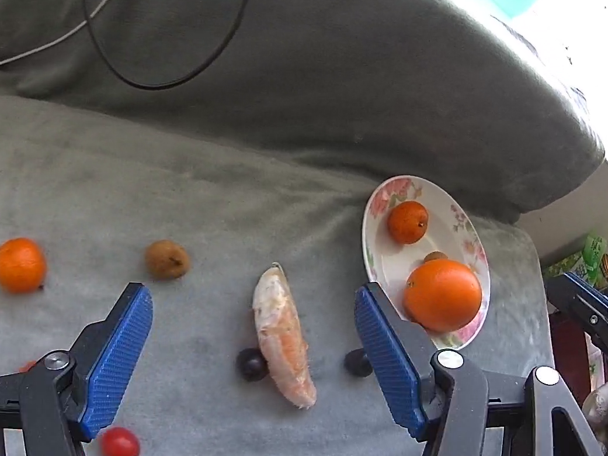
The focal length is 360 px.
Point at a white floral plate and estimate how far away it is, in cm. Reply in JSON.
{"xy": [450, 234], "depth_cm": 35.3}
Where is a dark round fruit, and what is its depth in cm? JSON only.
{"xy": [252, 366], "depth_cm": 22.1}
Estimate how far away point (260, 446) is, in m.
0.204
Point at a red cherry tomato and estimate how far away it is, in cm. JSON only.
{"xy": [119, 445], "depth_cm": 16.3}
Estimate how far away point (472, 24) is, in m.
0.231
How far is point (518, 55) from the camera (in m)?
0.255
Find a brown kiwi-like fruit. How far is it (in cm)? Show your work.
Location: (167, 260)
Endpoints: (157, 241), (176, 278)
Size in pixels = √((176 − 157)² + (278 − 241)²) = 42 px
Real size ≈ 2.8 cm
Distance from the camera = focal length × real size ÷ size in pixels = 360 × 2.8 ÷ 42 = 24.0 cm
